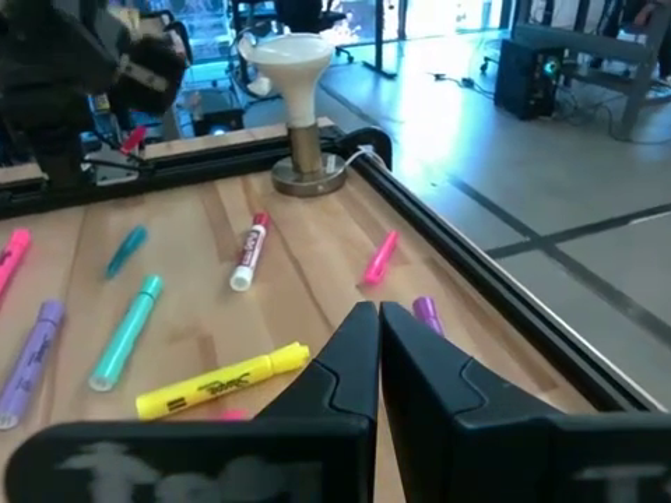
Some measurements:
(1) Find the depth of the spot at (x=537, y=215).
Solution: 2.14 metres
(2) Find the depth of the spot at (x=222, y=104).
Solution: 2.19 metres
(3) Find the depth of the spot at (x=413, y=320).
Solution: 0.10 metres
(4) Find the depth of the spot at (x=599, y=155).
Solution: 2.68 metres
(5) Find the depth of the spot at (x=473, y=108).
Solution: 3.50 metres
